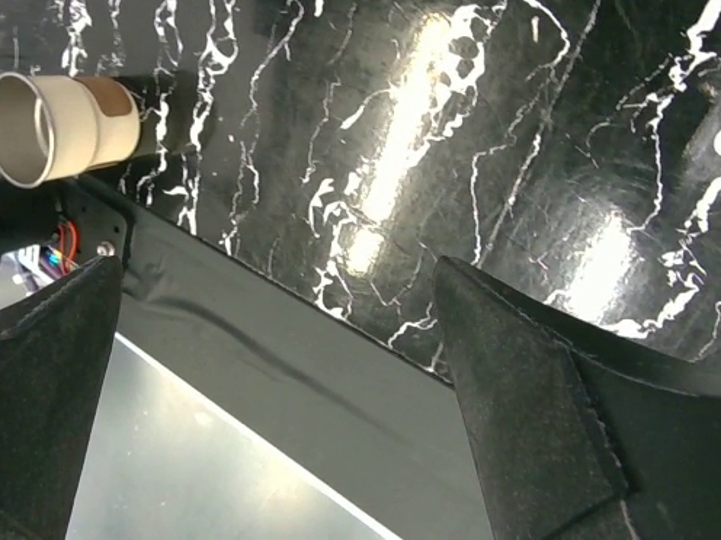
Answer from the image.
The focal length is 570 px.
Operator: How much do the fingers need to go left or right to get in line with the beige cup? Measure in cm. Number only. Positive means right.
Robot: -14.4
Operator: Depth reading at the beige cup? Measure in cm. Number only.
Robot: 36.1
